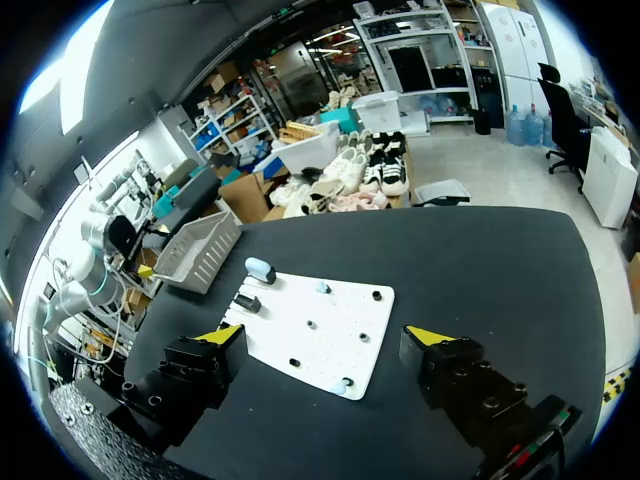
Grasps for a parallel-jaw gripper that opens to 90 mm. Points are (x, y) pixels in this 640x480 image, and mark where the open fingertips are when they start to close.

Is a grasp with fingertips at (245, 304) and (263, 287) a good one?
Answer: No

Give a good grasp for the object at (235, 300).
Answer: [[245, 321], [258, 290]]

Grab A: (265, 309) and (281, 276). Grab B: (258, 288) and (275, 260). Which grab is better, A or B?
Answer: B

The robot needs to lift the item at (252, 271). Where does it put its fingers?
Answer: [[257, 284], [269, 262]]

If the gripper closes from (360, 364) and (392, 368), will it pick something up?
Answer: No

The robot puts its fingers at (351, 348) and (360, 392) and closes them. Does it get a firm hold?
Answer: No

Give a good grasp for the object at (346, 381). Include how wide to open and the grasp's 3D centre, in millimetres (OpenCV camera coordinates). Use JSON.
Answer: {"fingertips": [[338, 402], [349, 370]], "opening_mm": 43, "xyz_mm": [22, 159, 209]}

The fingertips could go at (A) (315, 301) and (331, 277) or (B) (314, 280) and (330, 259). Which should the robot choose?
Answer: A

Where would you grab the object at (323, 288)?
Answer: [[318, 298], [329, 280]]

